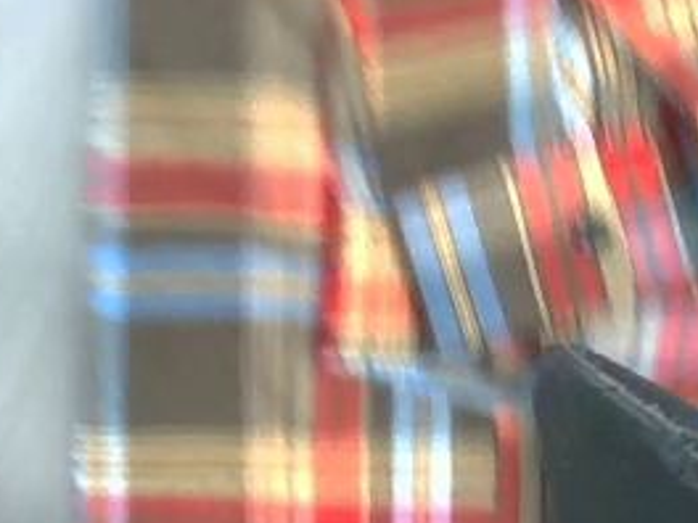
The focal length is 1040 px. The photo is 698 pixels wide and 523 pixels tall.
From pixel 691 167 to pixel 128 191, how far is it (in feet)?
0.619

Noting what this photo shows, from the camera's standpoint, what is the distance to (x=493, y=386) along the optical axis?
0.357 meters

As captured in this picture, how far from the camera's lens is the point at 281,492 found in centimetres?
35.6

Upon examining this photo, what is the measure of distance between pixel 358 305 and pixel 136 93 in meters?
0.104

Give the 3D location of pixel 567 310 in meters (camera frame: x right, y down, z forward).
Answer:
(0.072, 0.016, 0.355)

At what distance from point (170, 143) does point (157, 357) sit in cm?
7.3

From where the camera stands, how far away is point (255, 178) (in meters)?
0.348

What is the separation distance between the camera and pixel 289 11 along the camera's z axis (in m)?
0.345

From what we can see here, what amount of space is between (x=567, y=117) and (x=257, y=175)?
104mm

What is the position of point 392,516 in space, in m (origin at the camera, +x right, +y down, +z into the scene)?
(0.014, 0.086, 0.358)

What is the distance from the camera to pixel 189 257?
1.145ft

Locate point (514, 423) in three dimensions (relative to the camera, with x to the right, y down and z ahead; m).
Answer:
(0.055, 0.055, 0.358)

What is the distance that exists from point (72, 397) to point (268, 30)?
146mm

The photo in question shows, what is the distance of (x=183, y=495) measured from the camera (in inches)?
13.97

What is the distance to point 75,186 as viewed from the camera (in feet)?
1.183

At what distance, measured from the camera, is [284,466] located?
14.01 inches

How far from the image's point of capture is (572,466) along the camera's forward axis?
139mm
